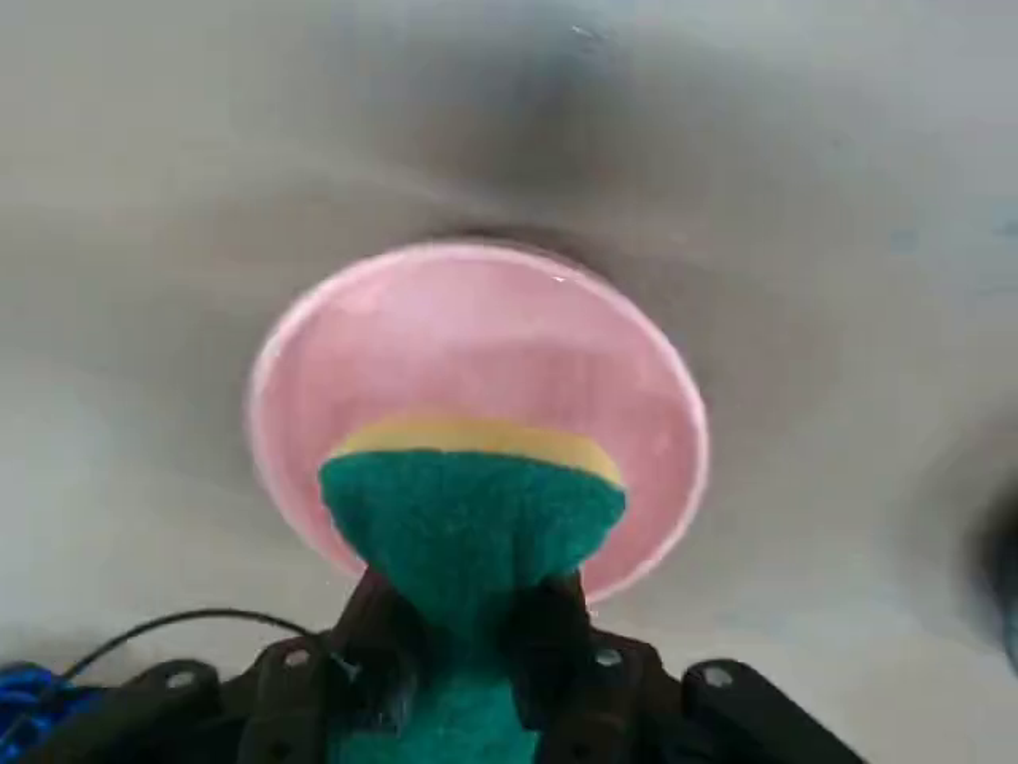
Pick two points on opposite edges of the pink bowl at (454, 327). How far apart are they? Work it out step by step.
Actual size: about 12.9 cm
Opposite edges: (249, 387), (706, 441)
Size in pixels = sqrt((706 - 249)^2 + (441 - 387)^2) = 460 px
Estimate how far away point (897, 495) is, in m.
0.243
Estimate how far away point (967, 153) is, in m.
0.178
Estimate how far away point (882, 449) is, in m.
0.233
